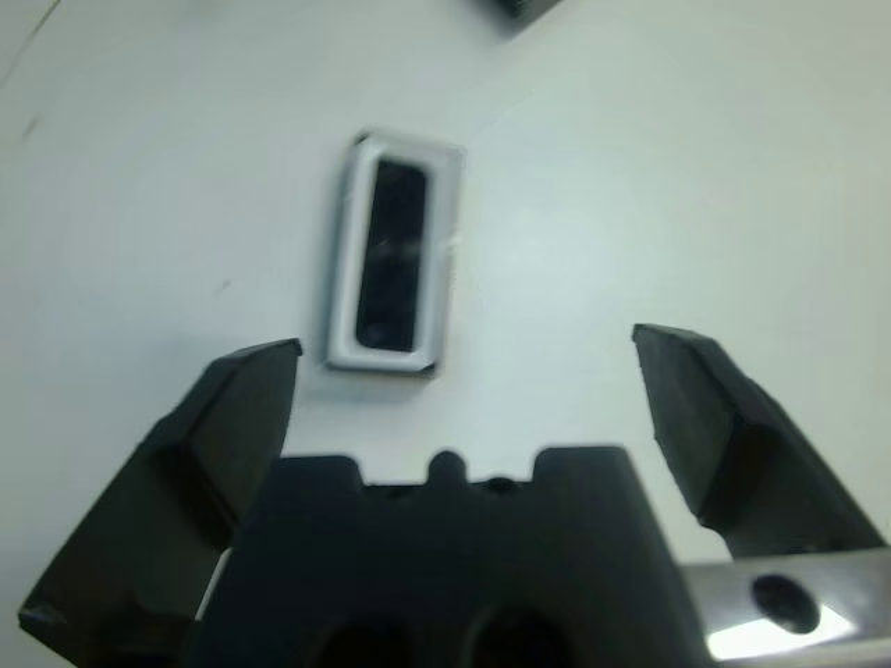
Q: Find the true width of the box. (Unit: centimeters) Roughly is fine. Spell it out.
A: Five centimetres.
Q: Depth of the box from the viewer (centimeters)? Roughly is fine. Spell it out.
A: Seventeen centimetres.
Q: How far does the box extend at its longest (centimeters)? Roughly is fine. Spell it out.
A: Ten centimetres.
